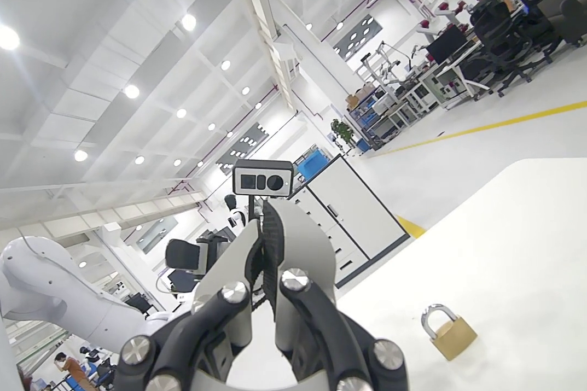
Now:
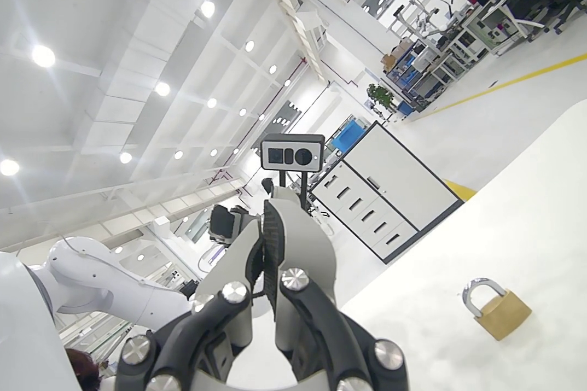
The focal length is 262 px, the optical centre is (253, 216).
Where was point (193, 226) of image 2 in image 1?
[146, 236]
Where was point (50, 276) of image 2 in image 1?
[2, 278]
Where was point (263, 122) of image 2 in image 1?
[231, 139]
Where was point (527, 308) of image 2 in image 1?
[474, 332]
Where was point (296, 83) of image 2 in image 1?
[266, 107]
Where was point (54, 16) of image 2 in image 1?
[30, 0]
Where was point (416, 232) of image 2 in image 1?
[367, 260]
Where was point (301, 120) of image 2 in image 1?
[267, 143]
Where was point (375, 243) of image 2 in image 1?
hidden
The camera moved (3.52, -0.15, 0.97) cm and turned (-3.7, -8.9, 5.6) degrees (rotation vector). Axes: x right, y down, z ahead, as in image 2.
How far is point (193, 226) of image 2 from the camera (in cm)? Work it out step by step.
Same point in image 1: (146, 236)
Lens distortion: small
With the camera's turn undone = (146, 236) rotated by (3.7, 8.9, -5.6) degrees = (193, 226)
Disparity in x = 193 - 193 = 0 px, too small to triangulate
Depth ≈ 683.7 cm
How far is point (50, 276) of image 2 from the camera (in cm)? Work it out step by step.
Same point in image 1: (2, 278)
Lens distortion: too large to triangulate
Depth ≈ 44.7 cm
